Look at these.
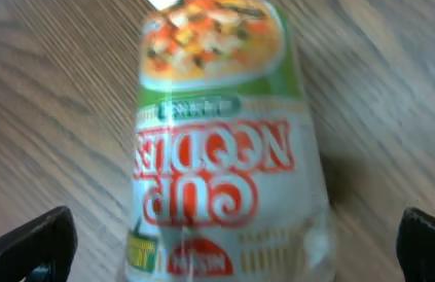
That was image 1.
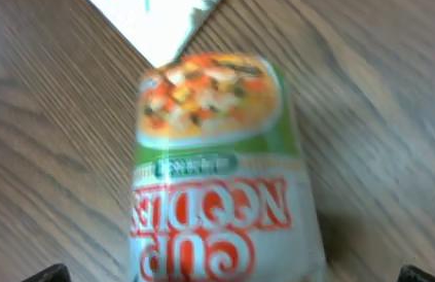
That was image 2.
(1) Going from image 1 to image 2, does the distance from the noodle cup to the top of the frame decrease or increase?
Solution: Increase.
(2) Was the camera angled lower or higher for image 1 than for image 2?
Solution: Lower.
